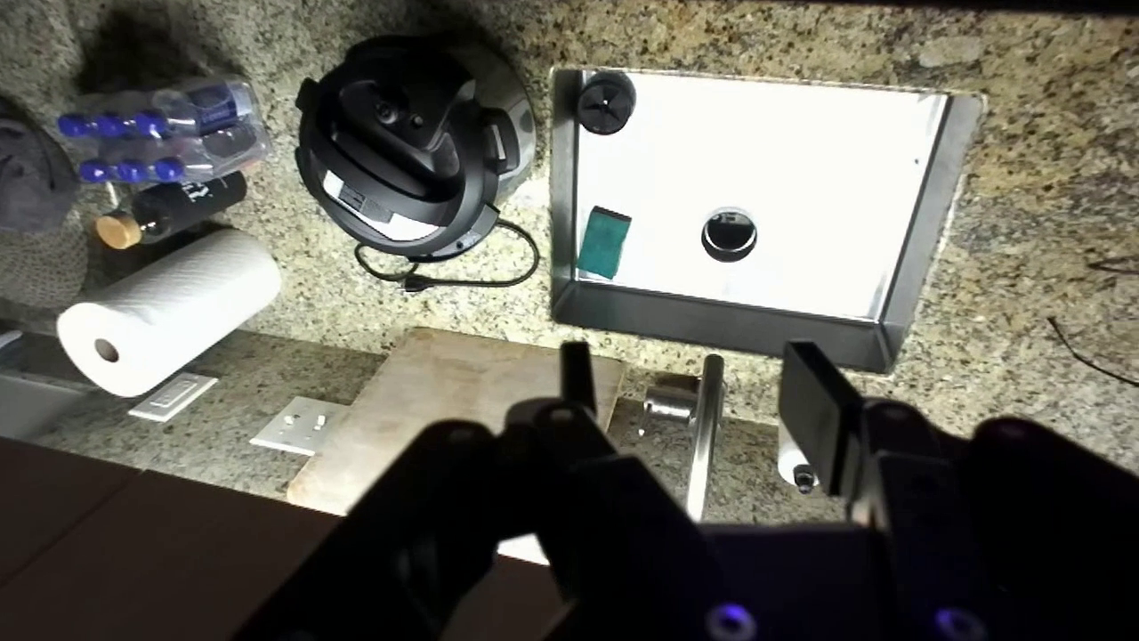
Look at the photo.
The breadth of the paper towel roll is about 15.2 centimeters.
Weighing the sink against the faucet for camera distance, the nearer is the faucet.
The distance from the camera to the multicooker is 68.9 centimeters.
